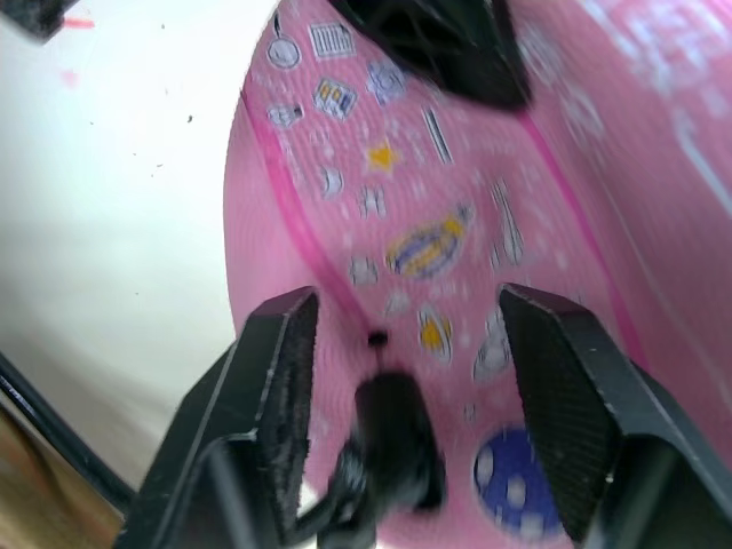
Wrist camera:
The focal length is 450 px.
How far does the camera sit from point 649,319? Approx. 9.7 cm.
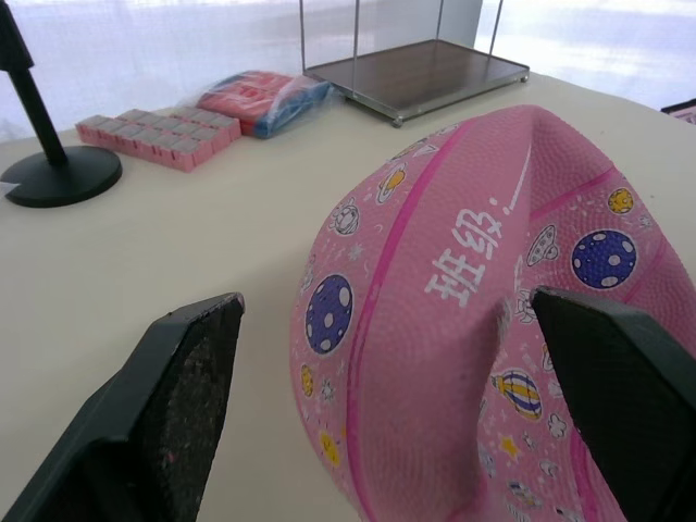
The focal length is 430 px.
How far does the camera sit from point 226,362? Approx. 9.1 cm.
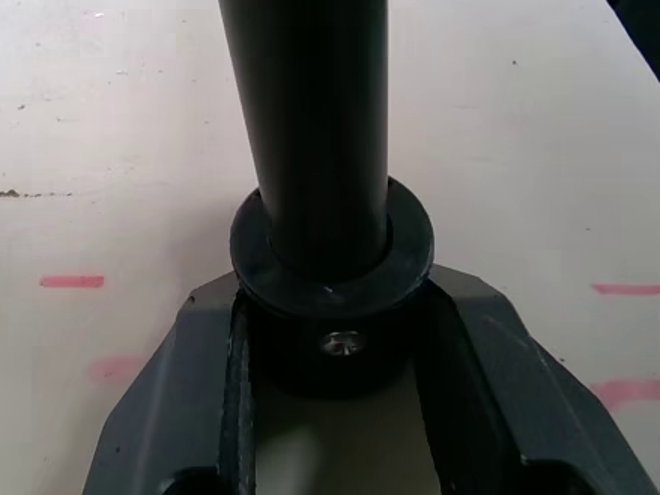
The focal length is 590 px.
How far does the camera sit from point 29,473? Approx. 8.4 cm.
